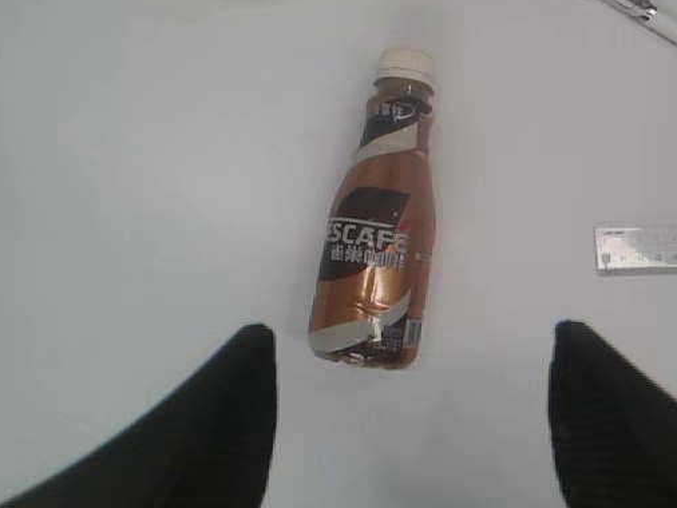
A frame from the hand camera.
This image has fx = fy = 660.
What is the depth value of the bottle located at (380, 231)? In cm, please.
32 cm.
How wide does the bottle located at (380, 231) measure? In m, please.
0.05 m.
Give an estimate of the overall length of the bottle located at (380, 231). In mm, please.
162 mm.
